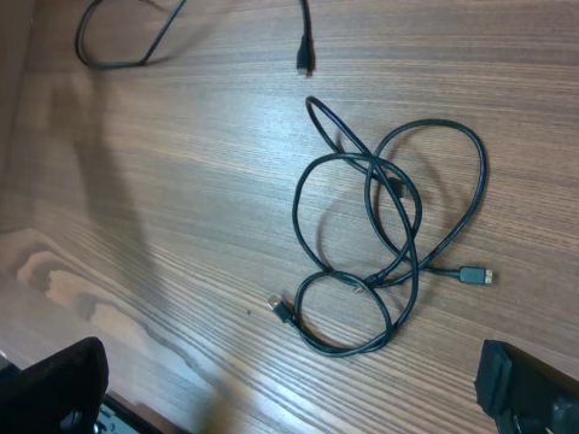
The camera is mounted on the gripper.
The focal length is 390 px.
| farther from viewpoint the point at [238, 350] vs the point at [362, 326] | The point at [238, 350]. |
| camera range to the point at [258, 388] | 44.9 centimetres. |
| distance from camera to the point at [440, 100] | 37.1 centimetres. |
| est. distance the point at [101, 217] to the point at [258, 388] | 35.3 centimetres. |
